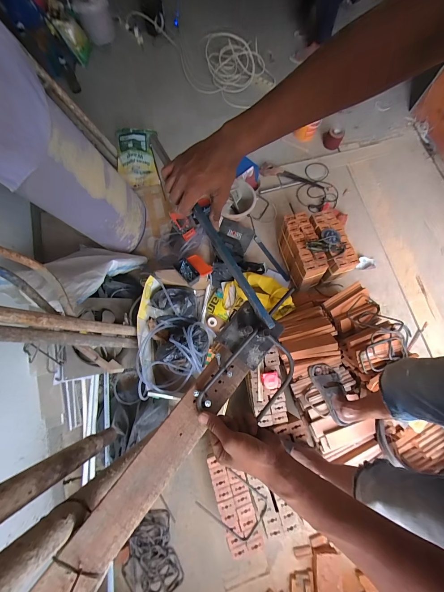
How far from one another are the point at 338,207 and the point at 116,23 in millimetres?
2183

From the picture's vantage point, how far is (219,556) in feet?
3.550

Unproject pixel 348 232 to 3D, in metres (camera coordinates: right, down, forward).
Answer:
(0.769, -0.388, 1.521)

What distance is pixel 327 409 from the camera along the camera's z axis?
1.082m

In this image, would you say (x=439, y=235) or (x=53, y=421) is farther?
(x=439, y=235)

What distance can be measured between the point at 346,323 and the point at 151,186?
4.629ft

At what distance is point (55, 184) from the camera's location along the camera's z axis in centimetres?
98.1

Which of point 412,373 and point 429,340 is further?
point 429,340

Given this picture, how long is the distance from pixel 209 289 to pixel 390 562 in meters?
1.248

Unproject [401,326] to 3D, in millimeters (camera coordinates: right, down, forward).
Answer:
(748, 126, 1043)

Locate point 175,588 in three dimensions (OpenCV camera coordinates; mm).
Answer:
(-195, 1220, 1044)

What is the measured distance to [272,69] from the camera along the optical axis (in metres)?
1.939

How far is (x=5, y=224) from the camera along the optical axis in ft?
4.197

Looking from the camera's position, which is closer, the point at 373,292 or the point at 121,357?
the point at 121,357

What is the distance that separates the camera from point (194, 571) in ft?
3.496

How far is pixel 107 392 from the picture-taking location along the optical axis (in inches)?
47.83

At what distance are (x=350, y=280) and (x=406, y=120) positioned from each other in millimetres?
1361

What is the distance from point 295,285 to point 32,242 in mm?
1503

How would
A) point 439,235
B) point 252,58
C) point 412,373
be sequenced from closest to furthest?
point 412,373 → point 439,235 → point 252,58

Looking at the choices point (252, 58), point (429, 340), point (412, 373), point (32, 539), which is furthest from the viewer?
point (252, 58)

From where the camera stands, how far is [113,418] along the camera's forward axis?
1.123 meters

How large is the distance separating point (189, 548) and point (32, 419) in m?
0.873

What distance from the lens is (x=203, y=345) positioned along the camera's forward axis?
1.170 meters
